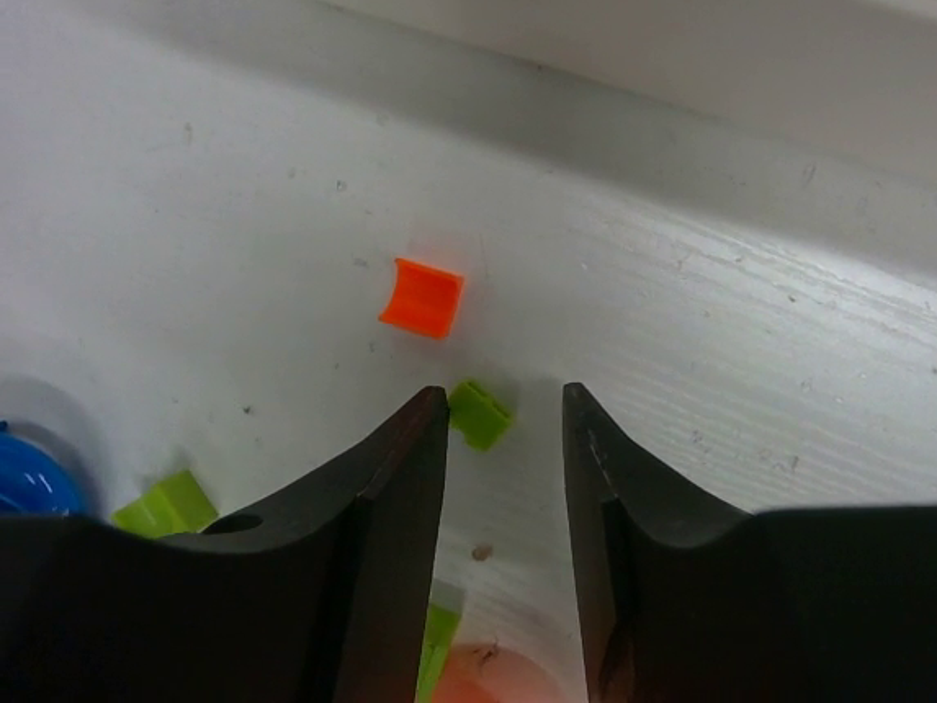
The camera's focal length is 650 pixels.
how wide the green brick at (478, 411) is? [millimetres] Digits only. 17
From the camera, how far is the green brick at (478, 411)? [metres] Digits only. 0.159
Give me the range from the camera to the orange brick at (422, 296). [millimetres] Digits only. 157
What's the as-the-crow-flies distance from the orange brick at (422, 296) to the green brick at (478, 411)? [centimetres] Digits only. 3.1
